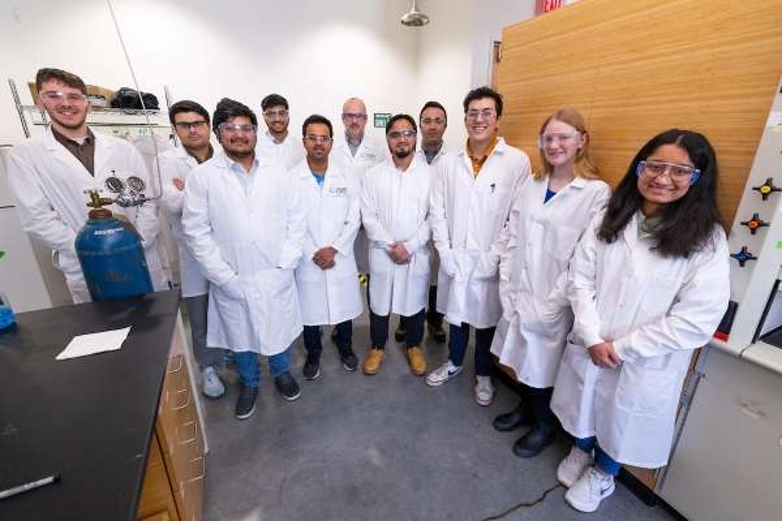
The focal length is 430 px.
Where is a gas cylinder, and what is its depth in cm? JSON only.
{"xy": [111, 255], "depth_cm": 141.0}
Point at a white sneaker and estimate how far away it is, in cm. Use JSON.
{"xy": [589, 490], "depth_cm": 164.4}
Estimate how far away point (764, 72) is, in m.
1.245
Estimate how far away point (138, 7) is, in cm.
330.9
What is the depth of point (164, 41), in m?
3.429
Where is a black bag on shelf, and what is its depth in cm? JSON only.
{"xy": [133, 99], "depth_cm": 291.2}
